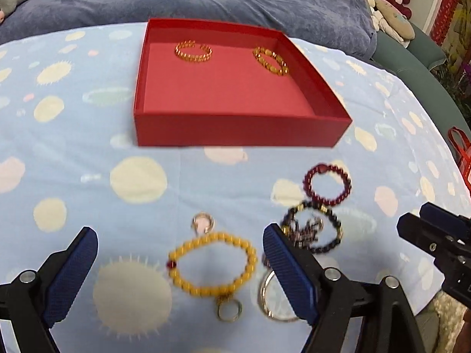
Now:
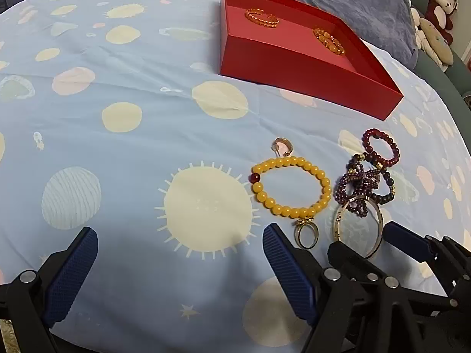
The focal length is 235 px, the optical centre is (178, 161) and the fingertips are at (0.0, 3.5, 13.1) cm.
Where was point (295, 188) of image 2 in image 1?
[216, 265]
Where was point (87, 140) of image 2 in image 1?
[26, 241]
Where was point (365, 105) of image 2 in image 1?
[308, 139]
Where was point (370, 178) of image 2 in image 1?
[306, 234]
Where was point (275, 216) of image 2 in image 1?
[194, 297]
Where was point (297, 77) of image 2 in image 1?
[220, 134]
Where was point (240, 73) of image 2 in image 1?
[159, 141]
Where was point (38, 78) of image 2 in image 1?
out of view
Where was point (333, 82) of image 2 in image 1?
[264, 130]
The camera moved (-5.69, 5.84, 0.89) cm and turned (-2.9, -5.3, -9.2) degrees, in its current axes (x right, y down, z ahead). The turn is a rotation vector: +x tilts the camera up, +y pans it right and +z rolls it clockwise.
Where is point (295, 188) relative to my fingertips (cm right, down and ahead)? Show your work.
Same point in image 1: (216, 265)
Lens distortion: too large to triangulate
Depth: about 16.4 cm
Right of the camera: about 9.0 cm
Down from the camera: about 2.0 cm
From the fingertips = (right, down, depth) - fingertips = (9.0, 2.0, 16.4) - (0.0, 3.5, 13.1) = (9.0, -1.5, 3.3) cm
If I closed now, would that point be between the fingertips? no
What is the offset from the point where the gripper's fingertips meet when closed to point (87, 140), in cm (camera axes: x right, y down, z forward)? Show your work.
Same point in image 1: (26, 241)
Lens distortion: too large to triangulate
Depth: about 17.7 cm
Right of the camera: about -7.3 cm
Down from the camera: about -1.7 cm
From the fingertips = (right, down, depth) - fingertips = (-7.3, -1.7, 17.7) - (0.0, 3.5, 13.1) = (-7.3, -5.2, 4.6) cm
If I closed now, would that point be between the fingertips? no
